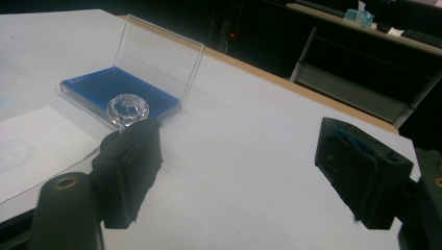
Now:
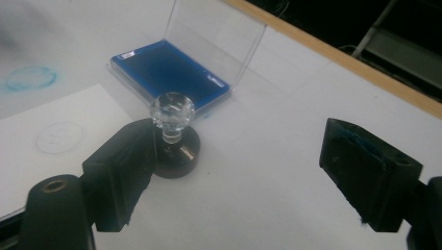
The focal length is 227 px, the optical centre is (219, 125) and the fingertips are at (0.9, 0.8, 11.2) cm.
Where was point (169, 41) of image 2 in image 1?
[119, 67]
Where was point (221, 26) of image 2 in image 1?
[166, 56]
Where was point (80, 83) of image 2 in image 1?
[28, 106]
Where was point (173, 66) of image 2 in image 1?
[125, 86]
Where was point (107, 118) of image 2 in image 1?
[60, 134]
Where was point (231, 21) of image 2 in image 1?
[174, 51]
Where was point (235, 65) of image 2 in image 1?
[181, 84]
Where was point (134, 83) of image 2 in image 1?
[87, 103]
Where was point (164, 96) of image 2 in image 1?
[118, 98]
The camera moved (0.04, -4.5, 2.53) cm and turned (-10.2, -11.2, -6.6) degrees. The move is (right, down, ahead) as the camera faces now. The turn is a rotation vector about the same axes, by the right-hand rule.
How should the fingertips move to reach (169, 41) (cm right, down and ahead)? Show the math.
In image 1: (119, 67)
Lens distortion: small
With the camera's turn undone = (119, 67) rotated by (10.2, 11.2, 6.6) degrees = (173, 18)
Parallax in y = 18 − 41 = -23 px
Pixels from centre = 18 − 125 = -107 px
Depth = (focal length × move down − pixels from centre × move ahead) ÷ parallax = (227 × (-4.5) − (-107) × 2.53) ÷ (-23) = (-1021.5 − (-270.71)) ÷ (-23) = -750.79 ÷ (-23) = 32.6 cm
Right of the camera ≈ -7.3 cm
Down from the camera ≈ -12.2 cm
From the fingertips = (right, down, depth) − fingertips = (-7.3, -12.2, 32.6) − (0.9, 0.8, 11.2) = (-8.2, -13.0, 21.4) cm
Would closing now pinch that exact spot? no
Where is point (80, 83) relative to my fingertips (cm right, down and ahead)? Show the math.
In image 1: (28, 106)
Lens distortion: small
With the camera's turn undone = (28, 106) rotated by (10.2, 11.2, 6.6) degrees = (94, 52)
Parallax in y = 52 − 83 = -31 px
Pixels from centre = 52 − 125 = -73 px
Depth = (focal length × move down − pixels from centre × move ahead) ÷ parallax = (227 × (-4.5) − (-73) × 2.53) ÷ (-31) = (-1021.5 − (-184.69)) ÷ (-31) = -836.81 ÷ (-31) = 27.0 cm
Right of the camera ≈ -16.8 cm
Down from the camera ≈ -5.0 cm
From the fingertips = (right, down, depth) − fingertips = (-16.8, -5.0, 27.0) − (0.9, 0.8, 11.2) = (-17.7, -5.8, 15.8) cm
Would closing now pinch that exact spot? no
